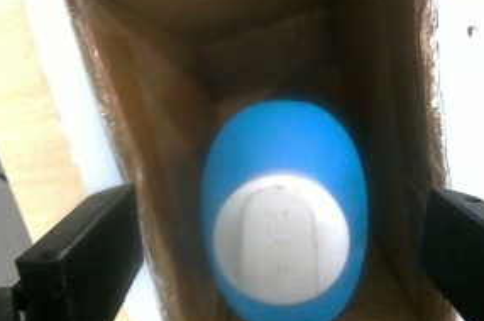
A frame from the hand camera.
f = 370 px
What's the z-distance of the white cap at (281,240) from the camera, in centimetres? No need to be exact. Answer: 9 centimetres from the camera.
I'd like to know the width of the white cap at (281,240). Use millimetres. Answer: 33 millimetres
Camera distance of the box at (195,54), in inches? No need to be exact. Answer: Roughly 9 inches.
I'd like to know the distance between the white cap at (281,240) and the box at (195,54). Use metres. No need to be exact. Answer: roughly 0.18 metres
